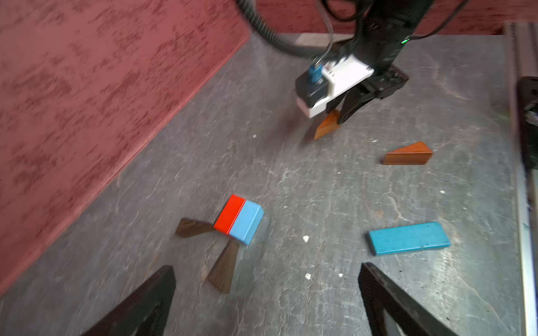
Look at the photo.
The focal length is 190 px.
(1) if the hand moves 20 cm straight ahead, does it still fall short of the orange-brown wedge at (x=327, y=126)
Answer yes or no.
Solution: yes
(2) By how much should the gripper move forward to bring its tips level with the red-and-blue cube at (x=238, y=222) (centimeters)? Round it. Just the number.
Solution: 17
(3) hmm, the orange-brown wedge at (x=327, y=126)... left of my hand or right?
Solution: right
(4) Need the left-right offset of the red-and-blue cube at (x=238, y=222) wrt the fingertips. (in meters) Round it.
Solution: left by 0.04
